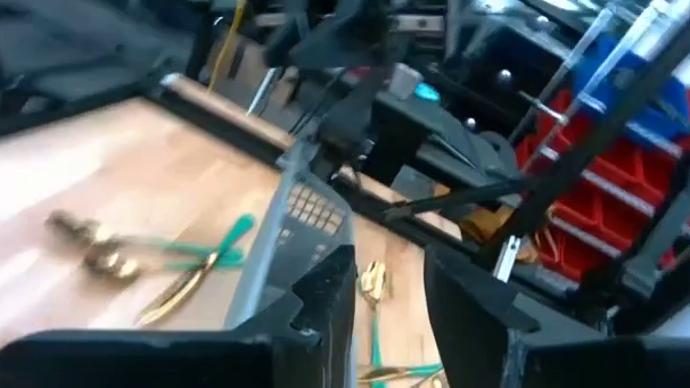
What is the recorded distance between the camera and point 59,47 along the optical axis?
7.816ft

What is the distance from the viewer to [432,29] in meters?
0.27

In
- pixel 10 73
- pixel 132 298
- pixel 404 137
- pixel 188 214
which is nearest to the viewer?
pixel 132 298

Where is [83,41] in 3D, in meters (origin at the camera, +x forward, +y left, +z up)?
(2.599, 1.851, 1.081)

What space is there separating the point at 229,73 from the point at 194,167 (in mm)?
2960

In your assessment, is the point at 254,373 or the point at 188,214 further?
the point at 188,214

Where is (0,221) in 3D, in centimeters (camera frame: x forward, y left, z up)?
(36.1, 34.1, -2.7)

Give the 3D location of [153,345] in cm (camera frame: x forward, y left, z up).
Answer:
(3.5, 1.8, -1.5)

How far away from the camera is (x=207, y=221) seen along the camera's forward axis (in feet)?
1.64

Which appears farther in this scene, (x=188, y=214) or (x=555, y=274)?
(x=555, y=274)

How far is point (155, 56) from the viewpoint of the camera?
2.90m

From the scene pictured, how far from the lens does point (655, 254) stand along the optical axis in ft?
2.15

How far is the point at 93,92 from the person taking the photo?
583 millimetres

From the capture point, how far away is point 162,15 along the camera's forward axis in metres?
2.63

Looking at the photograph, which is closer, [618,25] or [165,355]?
[165,355]

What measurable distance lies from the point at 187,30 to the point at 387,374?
2859 mm

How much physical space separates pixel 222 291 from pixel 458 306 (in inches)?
15.34

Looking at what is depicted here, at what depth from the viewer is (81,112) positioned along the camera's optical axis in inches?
21.70

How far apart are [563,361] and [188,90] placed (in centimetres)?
84.1

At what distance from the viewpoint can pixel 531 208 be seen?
64.1 centimetres

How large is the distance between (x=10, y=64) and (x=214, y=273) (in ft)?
7.94

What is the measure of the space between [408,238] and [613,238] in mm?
1995

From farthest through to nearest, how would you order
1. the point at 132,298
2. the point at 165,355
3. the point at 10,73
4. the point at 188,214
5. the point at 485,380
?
the point at 10,73
the point at 188,214
the point at 132,298
the point at 485,380
the point at 165,355
